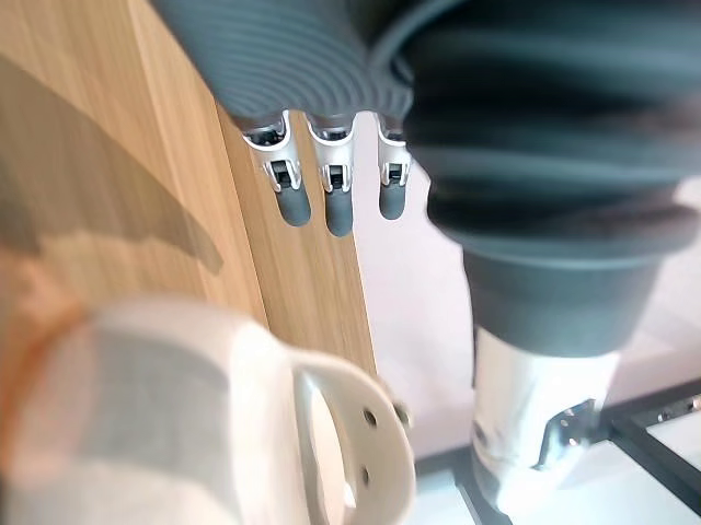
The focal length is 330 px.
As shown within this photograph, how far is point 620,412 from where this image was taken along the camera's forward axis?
0.44 meters

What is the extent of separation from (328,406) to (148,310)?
0.08 m

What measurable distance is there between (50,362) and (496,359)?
0.08m

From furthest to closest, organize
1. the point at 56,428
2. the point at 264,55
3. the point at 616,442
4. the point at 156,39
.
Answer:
the point at 616,442
the point at 156,39
the point at 264,55
the point at 56,428

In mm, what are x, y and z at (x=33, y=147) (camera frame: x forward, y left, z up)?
(67, 67, 26)

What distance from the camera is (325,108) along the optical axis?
0.08 m

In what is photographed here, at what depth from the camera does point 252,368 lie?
6.6cm

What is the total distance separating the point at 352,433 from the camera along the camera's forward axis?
0.449ft

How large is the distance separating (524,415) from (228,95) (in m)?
0.10

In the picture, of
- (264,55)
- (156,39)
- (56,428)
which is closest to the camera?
(56,428)

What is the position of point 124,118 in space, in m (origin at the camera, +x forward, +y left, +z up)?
(0.102, 0.073, 0.047)

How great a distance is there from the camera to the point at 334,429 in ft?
0.43

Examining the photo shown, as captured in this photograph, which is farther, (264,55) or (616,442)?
(616,442)

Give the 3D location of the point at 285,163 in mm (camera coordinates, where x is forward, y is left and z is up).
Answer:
(127, 29, 42)

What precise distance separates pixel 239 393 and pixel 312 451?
0.06 meters

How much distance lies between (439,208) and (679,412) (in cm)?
60.4

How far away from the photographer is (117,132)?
98 mm

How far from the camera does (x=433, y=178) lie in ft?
0.20

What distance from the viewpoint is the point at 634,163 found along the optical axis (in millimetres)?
42

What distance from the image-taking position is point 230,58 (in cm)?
6.8

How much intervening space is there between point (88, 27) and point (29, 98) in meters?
0.04

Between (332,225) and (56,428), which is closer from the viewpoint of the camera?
(56,428)

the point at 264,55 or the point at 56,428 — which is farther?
the point at 264,55
